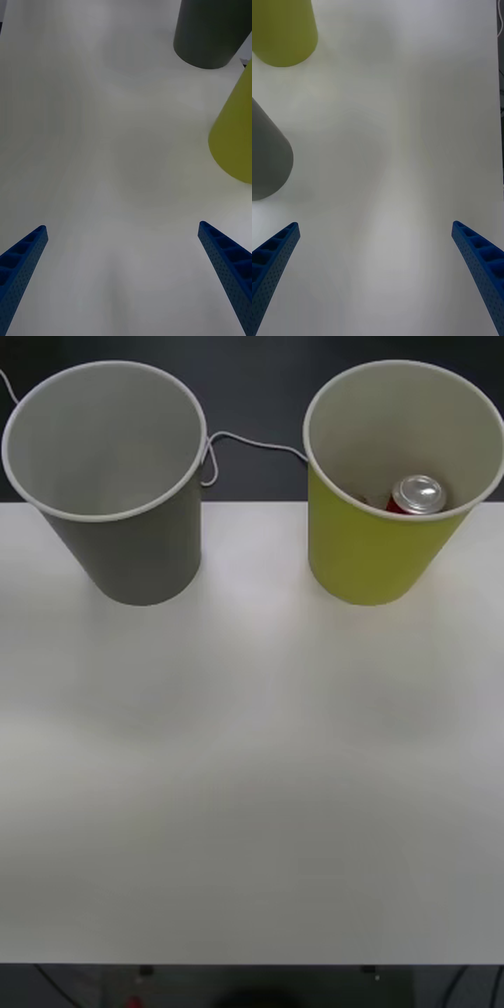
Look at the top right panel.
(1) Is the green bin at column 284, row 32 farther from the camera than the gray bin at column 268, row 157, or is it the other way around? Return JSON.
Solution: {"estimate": "green bin"}
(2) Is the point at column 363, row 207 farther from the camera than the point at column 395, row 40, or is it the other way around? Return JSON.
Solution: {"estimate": "point at column 395, row 40"}
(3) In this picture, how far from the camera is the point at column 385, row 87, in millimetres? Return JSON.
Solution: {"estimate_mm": 465}
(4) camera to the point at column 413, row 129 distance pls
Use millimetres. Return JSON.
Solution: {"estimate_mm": 441}
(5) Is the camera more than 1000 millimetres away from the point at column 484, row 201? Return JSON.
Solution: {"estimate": false}
